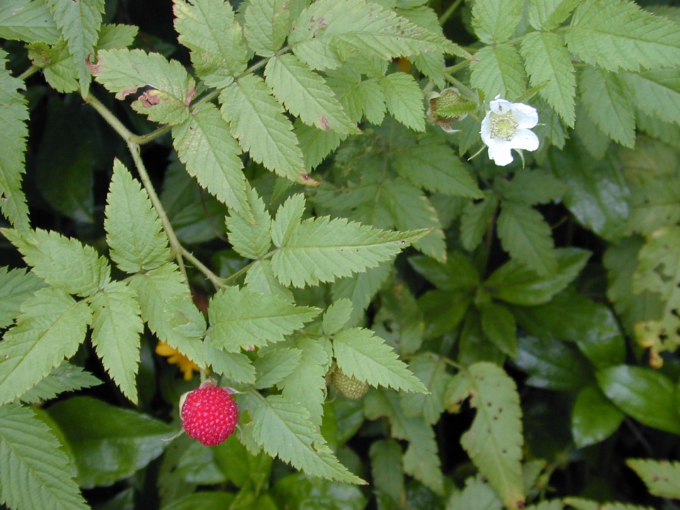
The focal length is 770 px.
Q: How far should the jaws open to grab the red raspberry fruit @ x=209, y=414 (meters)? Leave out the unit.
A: 0.020
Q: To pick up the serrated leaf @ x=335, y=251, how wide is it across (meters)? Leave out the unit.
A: 0.021
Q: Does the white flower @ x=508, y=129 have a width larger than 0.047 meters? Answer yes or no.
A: No.
